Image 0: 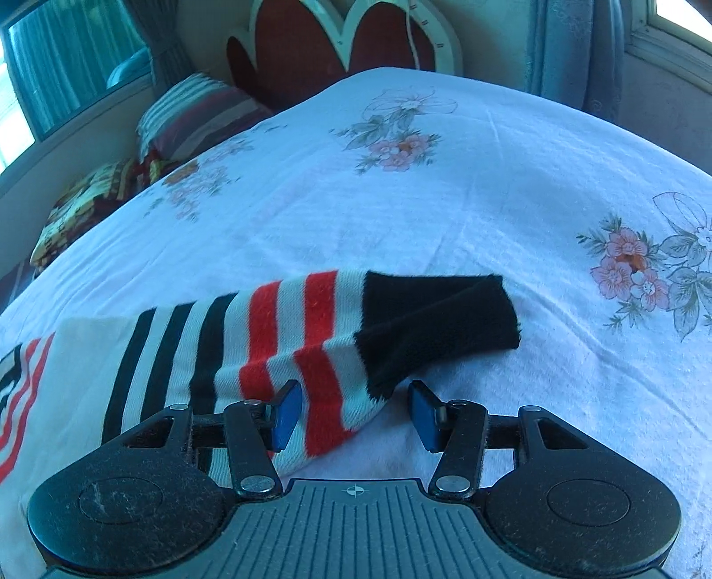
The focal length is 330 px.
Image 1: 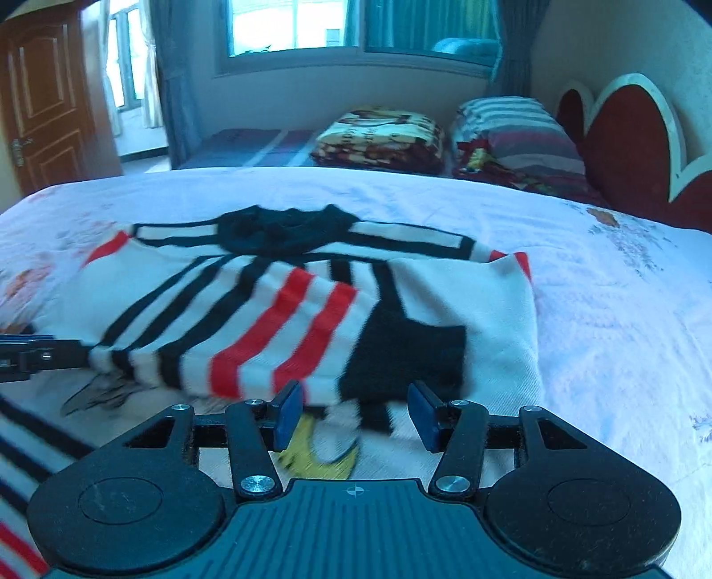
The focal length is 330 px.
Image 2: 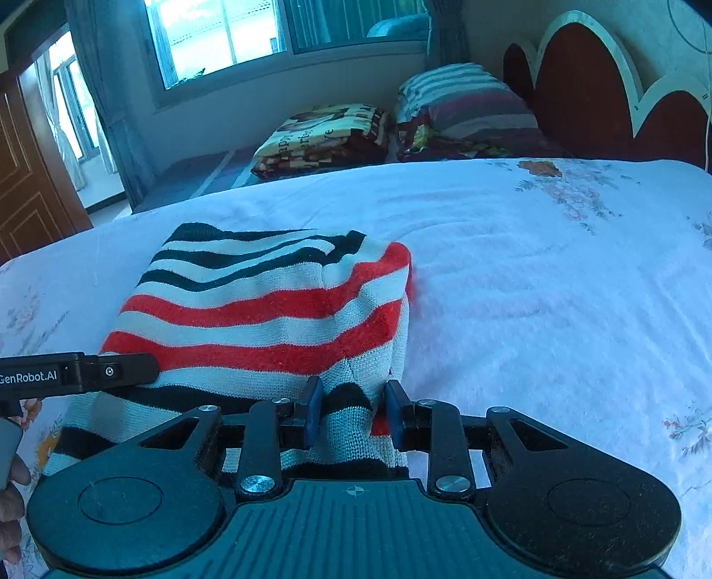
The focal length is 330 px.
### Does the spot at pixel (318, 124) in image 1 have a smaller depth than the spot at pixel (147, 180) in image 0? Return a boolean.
False

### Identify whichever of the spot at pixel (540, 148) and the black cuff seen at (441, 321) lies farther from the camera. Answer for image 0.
spot at pixel (540, 148)

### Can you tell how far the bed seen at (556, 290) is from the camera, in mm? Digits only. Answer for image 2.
223

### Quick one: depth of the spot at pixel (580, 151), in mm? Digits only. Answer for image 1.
1230

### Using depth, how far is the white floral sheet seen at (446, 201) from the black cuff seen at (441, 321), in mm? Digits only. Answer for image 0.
126

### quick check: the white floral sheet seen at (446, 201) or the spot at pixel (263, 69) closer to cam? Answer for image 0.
white floral sheet seen at (446, 201)

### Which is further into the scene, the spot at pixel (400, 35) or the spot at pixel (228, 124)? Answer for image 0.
spot at pixel (228, 124)

